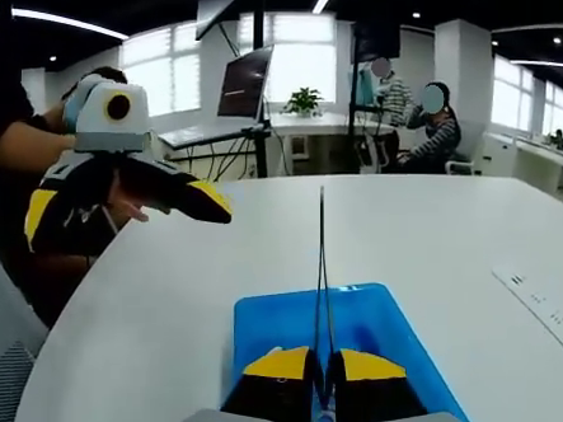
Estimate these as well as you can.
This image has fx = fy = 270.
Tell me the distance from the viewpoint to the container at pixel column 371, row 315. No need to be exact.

8 inches

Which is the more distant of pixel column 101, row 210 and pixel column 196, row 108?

pixel column 196, row 108

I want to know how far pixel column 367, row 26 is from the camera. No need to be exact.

57 inches

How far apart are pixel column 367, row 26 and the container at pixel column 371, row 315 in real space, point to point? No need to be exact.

75 inches

